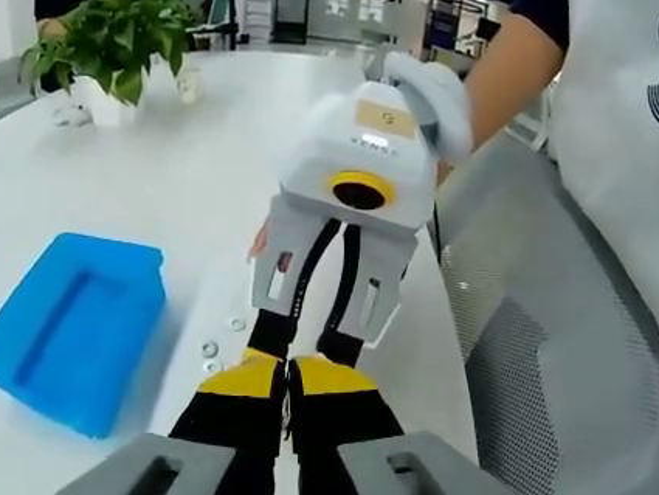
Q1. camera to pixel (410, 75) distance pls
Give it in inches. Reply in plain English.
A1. The range from the camera to pixel (410, 75) is 5.3 inches.

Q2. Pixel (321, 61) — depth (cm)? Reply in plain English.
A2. The distance from the camera to pixel (321, 61) is 144.5 centimetres.

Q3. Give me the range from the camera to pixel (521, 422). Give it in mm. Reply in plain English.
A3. Pixel (521, 422) lies at roughly 214 millimetres from the camera.

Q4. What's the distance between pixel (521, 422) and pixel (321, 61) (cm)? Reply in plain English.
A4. The 3D distance between pixel (521, 422) and pixel (321, 61) comes to 164.1 centimetres.

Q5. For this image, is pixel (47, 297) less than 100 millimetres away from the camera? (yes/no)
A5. No

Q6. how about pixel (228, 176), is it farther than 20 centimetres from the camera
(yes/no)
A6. Yes

